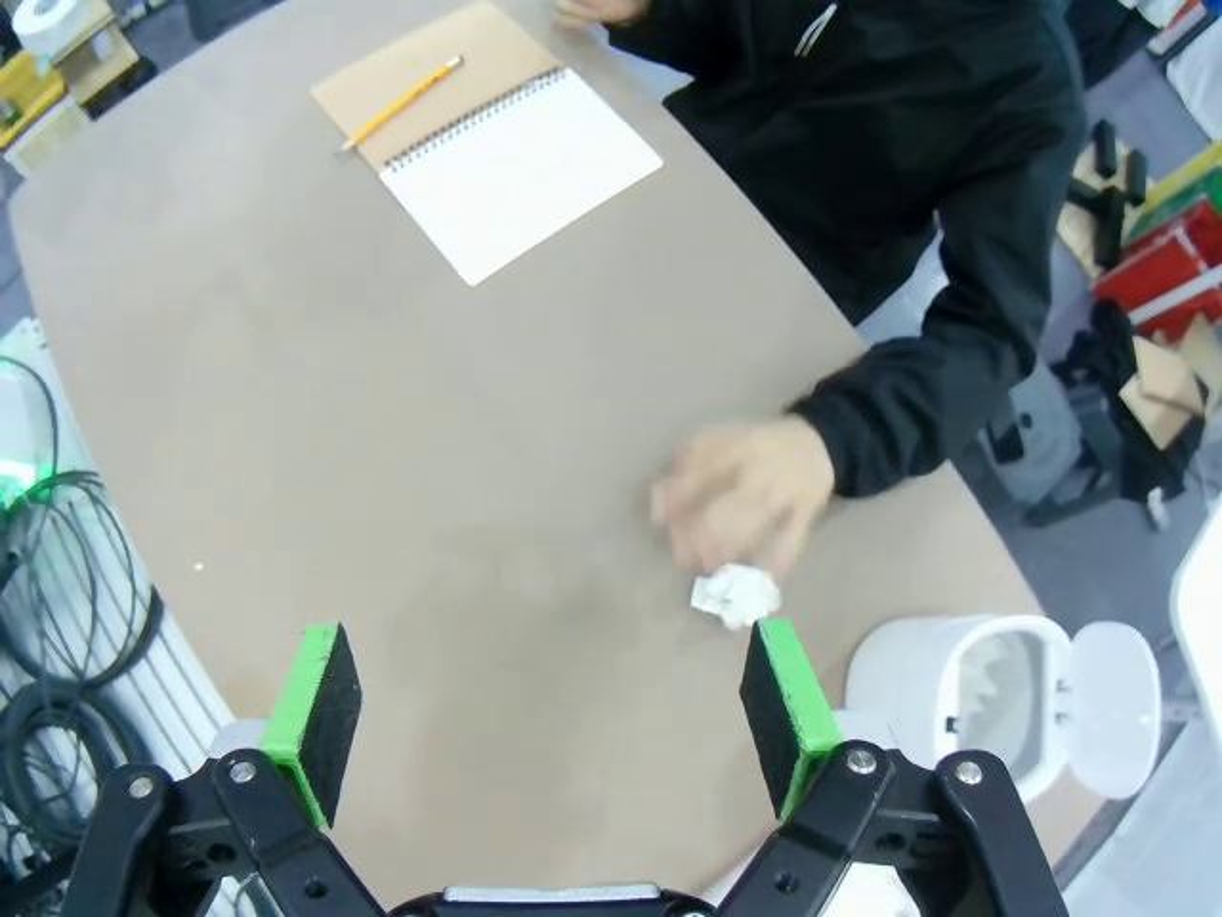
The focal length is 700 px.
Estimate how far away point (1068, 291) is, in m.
1.748
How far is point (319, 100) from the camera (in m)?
0.548
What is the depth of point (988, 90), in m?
0.443
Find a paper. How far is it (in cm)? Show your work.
Position in the image: (739, 593)
Edges: (703, 611), (772, 579)
Size in the image = sqrt((772 - 703)**2 + (611 - 579)**2) = 76 px
Physical size ~ 5.7 cm
Distance from the camera = focal length * physical size / size in the image = 700 * 5.7 / 76 = 52.5 cm
